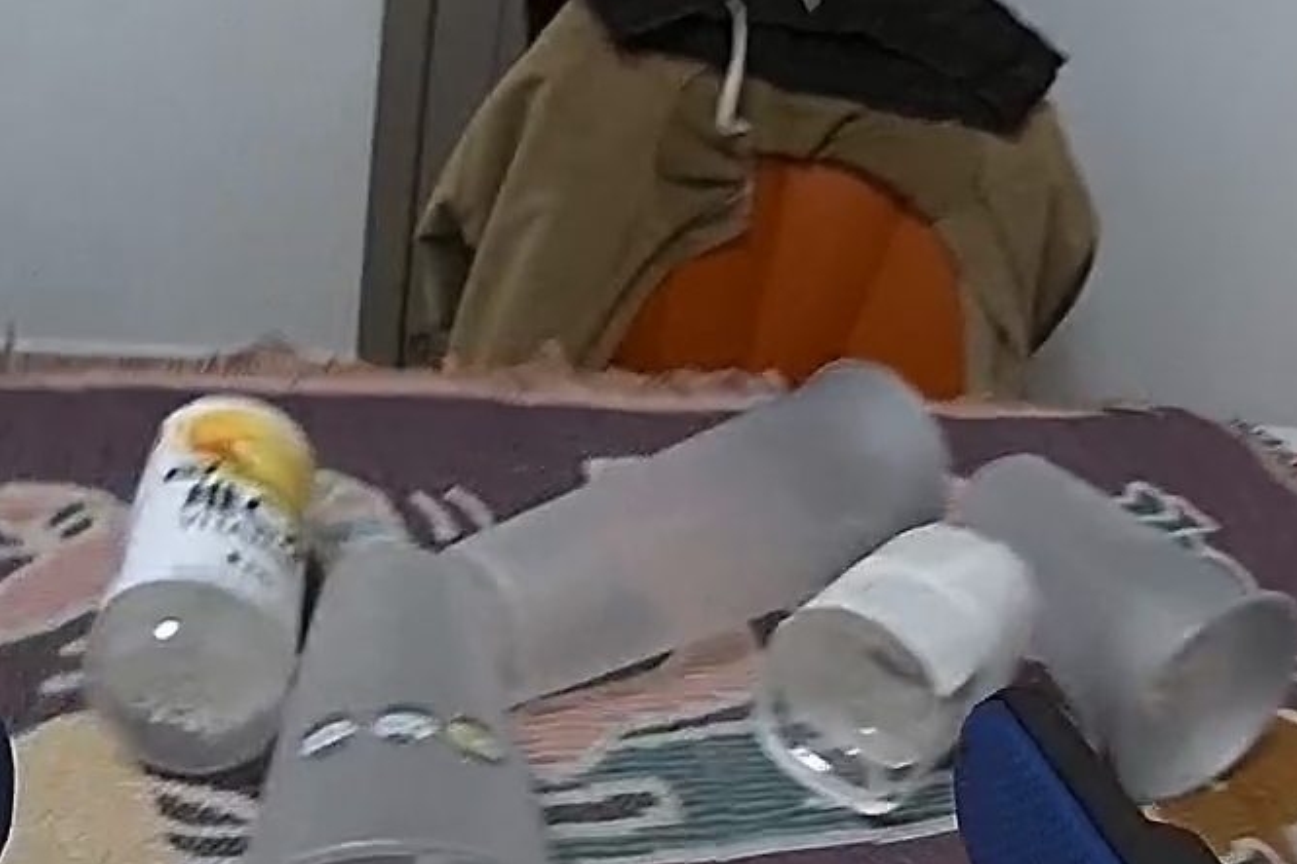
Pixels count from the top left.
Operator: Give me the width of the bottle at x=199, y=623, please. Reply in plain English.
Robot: Roughly 56 millimeters.
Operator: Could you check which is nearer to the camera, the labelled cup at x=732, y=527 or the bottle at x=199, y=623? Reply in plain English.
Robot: It's the bottle.
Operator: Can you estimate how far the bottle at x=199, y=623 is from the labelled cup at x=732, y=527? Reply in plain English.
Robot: About 183 millimeters apart.
